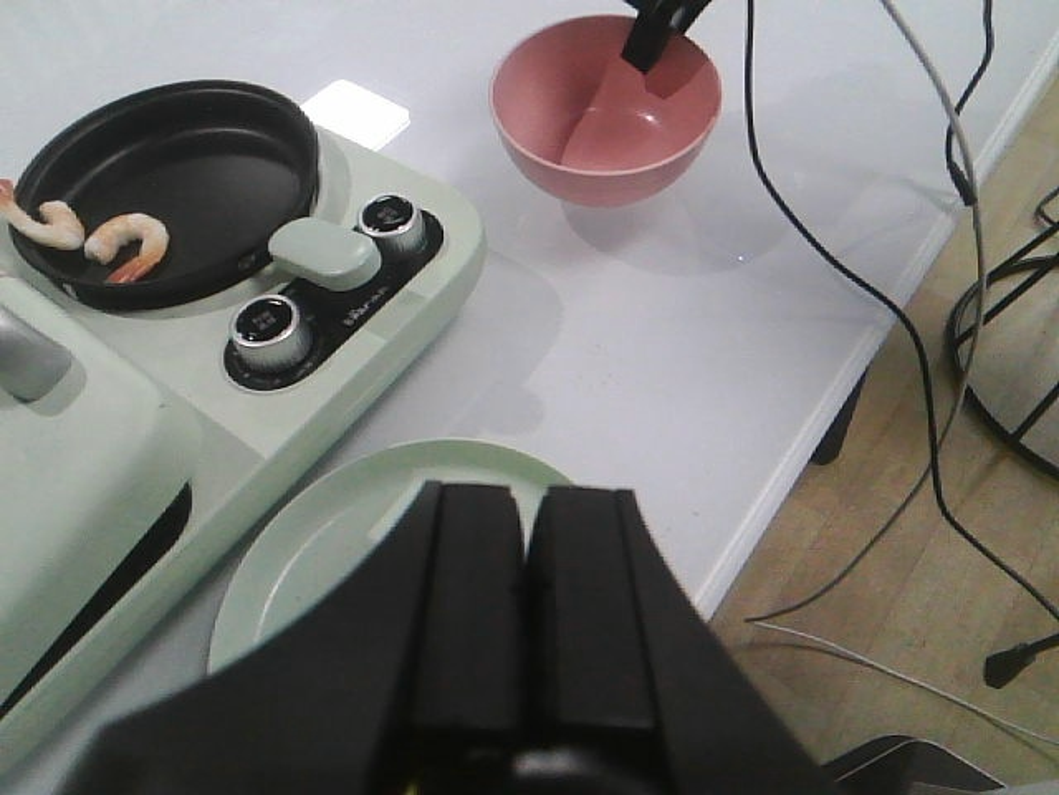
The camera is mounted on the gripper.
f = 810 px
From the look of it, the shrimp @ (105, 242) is 0.44 m from the camera.
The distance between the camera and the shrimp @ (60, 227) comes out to 0.44 m.
